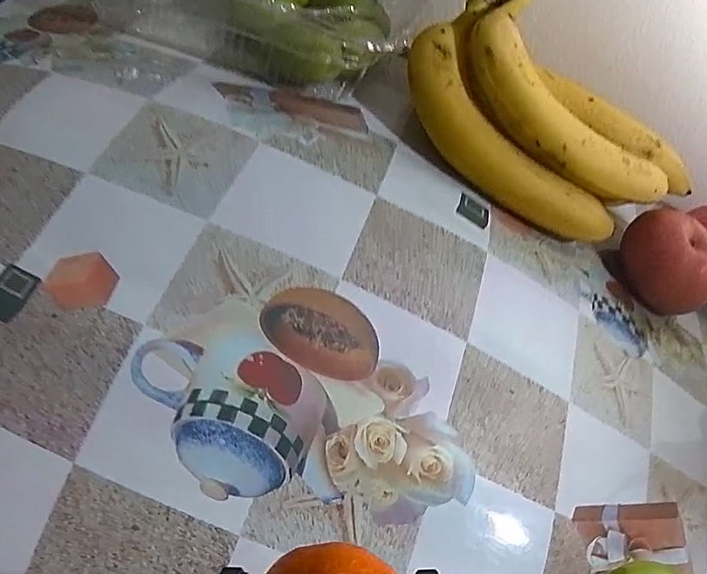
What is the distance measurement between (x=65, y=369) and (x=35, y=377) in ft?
0.04

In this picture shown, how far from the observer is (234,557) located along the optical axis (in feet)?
0.54

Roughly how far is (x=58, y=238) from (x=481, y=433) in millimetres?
207

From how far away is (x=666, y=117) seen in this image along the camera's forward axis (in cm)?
36.6

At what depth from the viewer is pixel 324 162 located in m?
0.29

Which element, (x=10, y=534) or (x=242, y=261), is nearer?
(x=10, y=534)

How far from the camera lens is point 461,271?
276 millimetres

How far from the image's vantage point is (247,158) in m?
0.27

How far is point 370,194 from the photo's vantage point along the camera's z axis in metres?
0.28

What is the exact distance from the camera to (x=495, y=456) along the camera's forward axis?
0.23 metres

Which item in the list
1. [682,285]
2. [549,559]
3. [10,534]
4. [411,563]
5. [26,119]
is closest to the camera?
[10,534]

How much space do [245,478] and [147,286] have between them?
0.09 metres

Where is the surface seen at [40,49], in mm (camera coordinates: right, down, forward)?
(-187, -167, 278)

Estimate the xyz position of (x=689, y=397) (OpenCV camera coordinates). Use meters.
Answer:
(0.227, 0.058, 0.306)

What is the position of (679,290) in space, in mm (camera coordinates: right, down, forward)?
(213, -12, 309)

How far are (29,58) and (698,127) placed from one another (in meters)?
0.47

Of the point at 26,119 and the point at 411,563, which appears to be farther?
the point at 26,119

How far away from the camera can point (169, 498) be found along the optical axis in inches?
6.66

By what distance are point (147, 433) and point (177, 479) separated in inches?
0.81

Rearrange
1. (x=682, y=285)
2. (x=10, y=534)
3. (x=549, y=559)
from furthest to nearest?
1. (x=682, y=285)
2. (x=549, y=559)
3. (x=10, y=534)

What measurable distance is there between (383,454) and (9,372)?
15.2 cm

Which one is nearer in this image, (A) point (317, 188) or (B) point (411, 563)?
(B) point (411, 563)

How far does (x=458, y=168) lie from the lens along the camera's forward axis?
12.46 inches
